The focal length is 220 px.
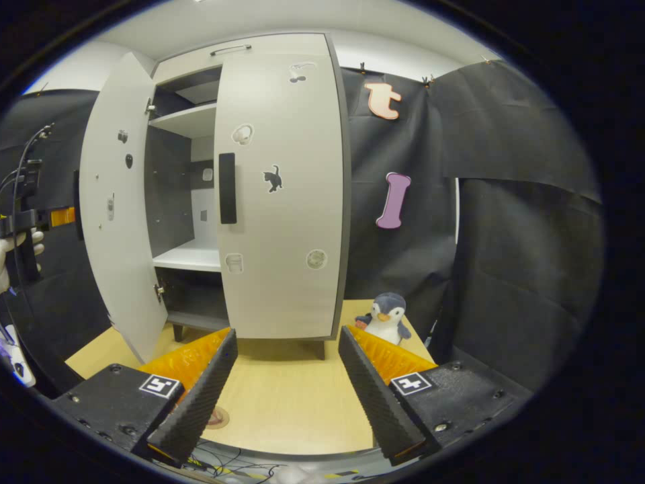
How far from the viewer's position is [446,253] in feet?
3.301

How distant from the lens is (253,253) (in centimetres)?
40.1

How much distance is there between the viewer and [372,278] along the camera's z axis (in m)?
1.045

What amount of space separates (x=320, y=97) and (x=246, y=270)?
0.437 meters

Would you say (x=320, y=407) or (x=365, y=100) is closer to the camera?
(x=320, y=407)

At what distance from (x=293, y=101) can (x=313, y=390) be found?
0.766 m

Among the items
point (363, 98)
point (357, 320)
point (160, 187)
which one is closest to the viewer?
point (160, 187)

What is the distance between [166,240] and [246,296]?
1.072ft

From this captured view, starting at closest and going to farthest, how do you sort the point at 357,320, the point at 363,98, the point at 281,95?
the point at 281,95 → the point at 357,320 → the point at 363,98

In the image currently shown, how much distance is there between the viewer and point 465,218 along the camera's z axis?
819mm

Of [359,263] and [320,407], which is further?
[359,263]

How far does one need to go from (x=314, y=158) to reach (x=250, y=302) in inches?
14.14

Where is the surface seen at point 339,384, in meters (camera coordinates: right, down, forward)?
(0.069, 0.432, 0.460)

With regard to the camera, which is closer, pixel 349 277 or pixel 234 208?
pixel 234 208

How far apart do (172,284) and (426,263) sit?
111.9 centimetres

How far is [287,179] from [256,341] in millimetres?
578

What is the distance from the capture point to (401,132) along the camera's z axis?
2.896ft

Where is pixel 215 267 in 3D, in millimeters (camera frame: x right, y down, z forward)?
(-247, 69, 452)

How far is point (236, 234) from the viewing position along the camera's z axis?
382 mm

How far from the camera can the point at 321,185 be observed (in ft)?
1.312

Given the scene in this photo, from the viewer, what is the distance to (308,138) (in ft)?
1.214

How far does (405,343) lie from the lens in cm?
60.7

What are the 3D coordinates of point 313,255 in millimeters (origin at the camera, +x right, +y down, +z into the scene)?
(-18, 30, 432)
